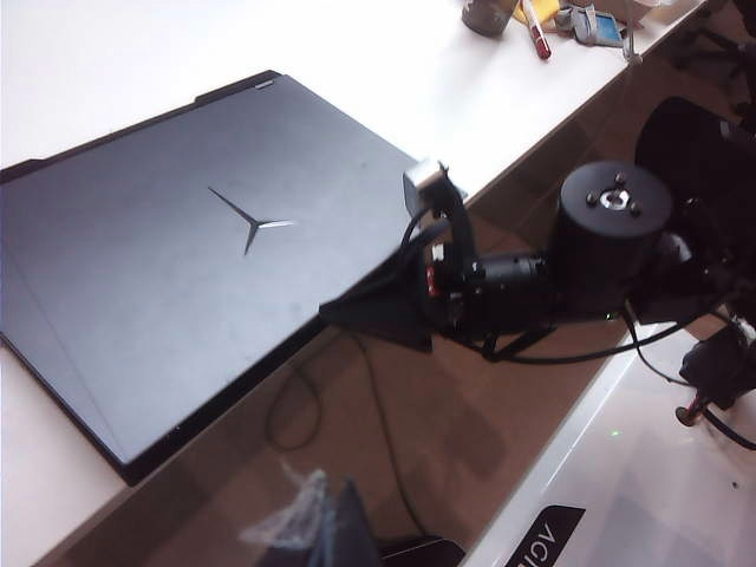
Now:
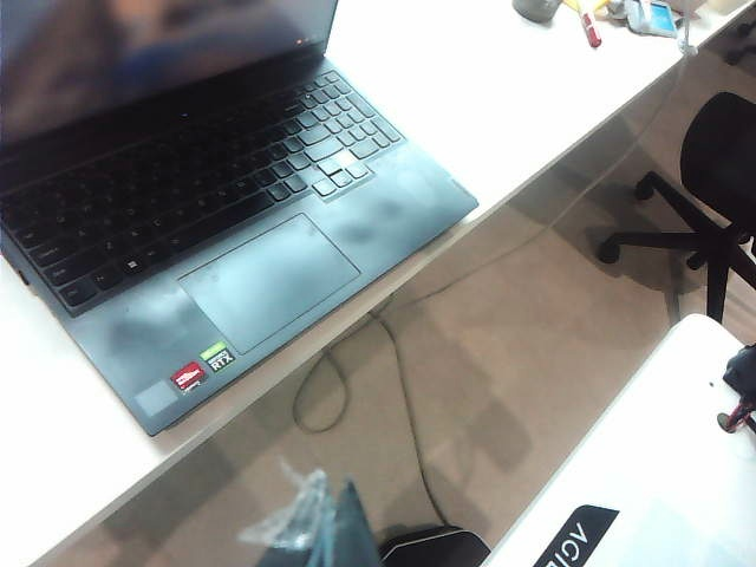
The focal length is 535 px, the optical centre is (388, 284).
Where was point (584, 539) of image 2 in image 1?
[552, 539]
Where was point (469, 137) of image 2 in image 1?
[425, 149]
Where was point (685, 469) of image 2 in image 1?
[647, 464]
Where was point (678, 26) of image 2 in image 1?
[623, 36]
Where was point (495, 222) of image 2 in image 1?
hidden
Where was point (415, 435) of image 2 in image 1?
[390, 446]
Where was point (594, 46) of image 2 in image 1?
[544, 57]
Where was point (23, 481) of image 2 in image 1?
out of view
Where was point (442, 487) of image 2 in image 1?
[419, 497]
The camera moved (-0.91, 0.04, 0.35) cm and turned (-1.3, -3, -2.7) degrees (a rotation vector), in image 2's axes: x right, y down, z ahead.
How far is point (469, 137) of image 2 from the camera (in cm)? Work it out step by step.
In image 1: (425, 149)
Lens distortion: small
Without the rotation = (425, 149) rotated by (1.3, 3, 2.7) degrees = (460, 138)
Disparity in x = 460 − 469 = -9 px, too small to triangulate
Estimated depth ≈ 60.6 cm
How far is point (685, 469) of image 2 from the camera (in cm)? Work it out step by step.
In image 1: (647, 464)
Lens distortion: small
Without the rotation = (647, 464) rotated by (1.3, 3, 2.7) degrees = (672, 468)
Disparity in x = 672 − 685 = -13 px
Pixels from centre = 672 − 388 = 284 px
Depth = (focal length × move right − pixels from centre × move ahead) ÷ disparity = (535 × (-0.91) − 284 × 0.35) ÷ (-13) = (-486.85 − 99.4) ÷ (-13) = -586.25 ÷ (-13) = 45.1 cm
